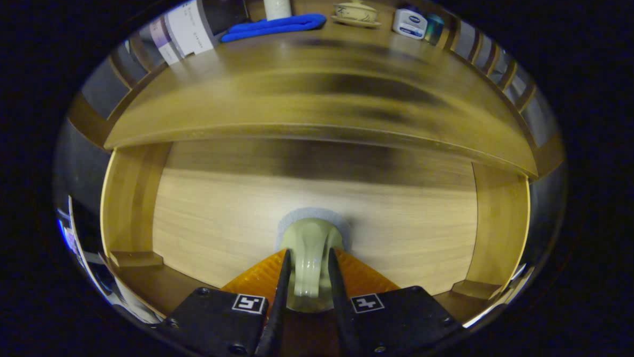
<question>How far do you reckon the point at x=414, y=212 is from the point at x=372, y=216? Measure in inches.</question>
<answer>2 inches</answer>
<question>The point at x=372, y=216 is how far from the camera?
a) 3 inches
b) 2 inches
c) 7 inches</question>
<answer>c)</answer>
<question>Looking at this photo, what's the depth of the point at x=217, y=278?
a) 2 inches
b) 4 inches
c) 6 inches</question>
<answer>c)</answer>
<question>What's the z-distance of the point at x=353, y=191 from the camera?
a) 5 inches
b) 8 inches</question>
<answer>b)</answer>
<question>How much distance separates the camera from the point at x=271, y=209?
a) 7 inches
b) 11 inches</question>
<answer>a)</answer>
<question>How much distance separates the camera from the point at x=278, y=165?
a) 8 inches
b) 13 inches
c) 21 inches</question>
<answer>a)</answer>
